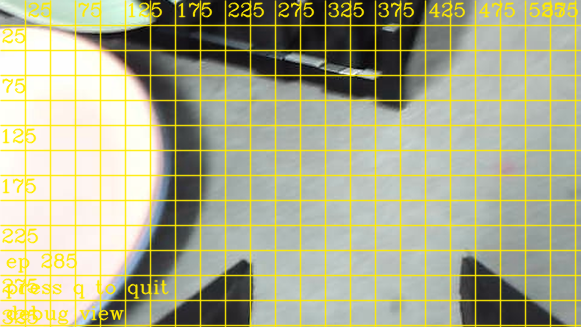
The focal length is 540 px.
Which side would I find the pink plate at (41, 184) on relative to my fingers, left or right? left
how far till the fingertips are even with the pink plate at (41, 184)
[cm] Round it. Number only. 19
